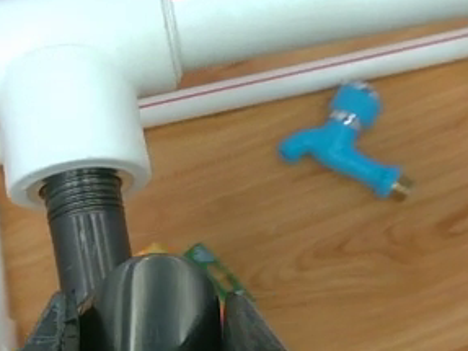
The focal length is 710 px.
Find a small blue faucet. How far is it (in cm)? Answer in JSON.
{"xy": [325, 142], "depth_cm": 56.9}
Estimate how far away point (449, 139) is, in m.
0.58
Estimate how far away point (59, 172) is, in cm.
17.2
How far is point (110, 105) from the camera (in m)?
0.17
